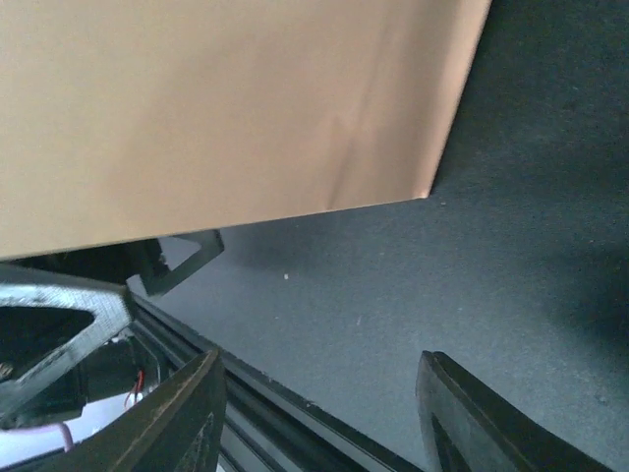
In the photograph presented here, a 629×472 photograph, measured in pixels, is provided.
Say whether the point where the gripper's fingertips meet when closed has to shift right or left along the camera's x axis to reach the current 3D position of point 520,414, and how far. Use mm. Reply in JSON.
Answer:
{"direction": "right", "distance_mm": 31}

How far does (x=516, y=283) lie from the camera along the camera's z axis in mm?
113

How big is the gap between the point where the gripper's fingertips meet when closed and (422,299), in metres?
0.06

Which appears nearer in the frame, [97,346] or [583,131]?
[583,131]

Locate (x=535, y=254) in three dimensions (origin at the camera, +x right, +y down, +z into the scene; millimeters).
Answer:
(64, 5, 109)

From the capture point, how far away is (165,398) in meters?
0.07

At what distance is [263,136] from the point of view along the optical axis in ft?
0.28

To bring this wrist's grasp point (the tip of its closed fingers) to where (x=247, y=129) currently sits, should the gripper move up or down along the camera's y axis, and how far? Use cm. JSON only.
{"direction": "up", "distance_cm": 5.6}

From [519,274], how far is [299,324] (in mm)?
122

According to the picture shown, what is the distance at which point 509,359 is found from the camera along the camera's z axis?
11.7cm

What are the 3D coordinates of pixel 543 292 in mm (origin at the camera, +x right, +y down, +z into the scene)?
(66, 16, 108)

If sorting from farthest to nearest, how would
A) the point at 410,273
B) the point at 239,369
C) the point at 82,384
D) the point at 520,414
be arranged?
1. the point at 82,384
2. the point at 239,369
3. the point at 410,273
4. the point at 520,414

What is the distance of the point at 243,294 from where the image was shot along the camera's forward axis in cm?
26.0

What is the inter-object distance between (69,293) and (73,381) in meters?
0.32

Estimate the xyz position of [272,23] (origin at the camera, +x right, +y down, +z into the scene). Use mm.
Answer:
(-7, -42, 75)

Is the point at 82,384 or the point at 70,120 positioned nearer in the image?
the point at 70,120

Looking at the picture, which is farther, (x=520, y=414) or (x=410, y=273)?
(x=410, y=273)

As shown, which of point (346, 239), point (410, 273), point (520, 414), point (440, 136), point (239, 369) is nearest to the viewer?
point (520, 414)

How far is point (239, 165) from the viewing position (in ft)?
0.28

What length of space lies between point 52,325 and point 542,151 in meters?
0.21

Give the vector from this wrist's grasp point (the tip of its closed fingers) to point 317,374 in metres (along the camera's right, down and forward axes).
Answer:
(0.001, 0.037, 0.102)

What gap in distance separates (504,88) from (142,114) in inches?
3.93

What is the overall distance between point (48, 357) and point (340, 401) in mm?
132

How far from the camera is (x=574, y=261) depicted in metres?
0.10

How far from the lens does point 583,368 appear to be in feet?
0.33

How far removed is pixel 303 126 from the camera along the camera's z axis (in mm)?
90

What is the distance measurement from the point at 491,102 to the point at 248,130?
7.8cm
